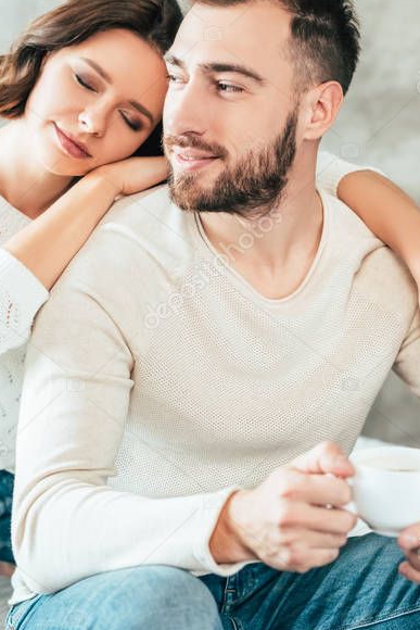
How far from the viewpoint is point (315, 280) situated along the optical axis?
4.78 feet

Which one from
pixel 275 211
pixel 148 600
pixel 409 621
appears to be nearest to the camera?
pixel 148 600

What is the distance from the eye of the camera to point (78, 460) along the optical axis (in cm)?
122

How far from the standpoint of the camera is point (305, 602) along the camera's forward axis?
1287 mm

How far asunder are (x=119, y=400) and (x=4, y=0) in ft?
5.07

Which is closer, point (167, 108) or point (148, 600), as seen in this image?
point (148, 600)

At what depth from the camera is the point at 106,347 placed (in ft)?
4.32

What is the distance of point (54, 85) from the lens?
154cm

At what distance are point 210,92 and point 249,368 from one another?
1.19 ft

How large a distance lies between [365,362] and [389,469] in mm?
384

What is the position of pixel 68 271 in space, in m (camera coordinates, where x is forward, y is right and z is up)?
(1.38, -0.18, 0.06)

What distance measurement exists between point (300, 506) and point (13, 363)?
623 mm

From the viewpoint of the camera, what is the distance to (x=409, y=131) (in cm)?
302

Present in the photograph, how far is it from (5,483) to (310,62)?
29.2 inches

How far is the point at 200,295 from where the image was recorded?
4.60 ft

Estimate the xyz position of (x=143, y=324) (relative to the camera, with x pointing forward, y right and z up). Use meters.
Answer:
(1.36, -0.08, -0.01)

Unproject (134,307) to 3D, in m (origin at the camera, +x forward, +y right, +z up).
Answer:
(1.36, -0.10, 0.01)

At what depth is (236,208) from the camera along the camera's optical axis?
1427 millimetres

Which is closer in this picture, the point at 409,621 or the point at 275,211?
the point at 409,621

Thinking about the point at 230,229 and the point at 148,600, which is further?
the point at 230,229

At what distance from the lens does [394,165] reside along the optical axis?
3.02 meters

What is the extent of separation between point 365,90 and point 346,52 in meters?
1.41

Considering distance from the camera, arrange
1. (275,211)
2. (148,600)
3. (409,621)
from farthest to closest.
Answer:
(275,211) > (409,621) > (148,600)
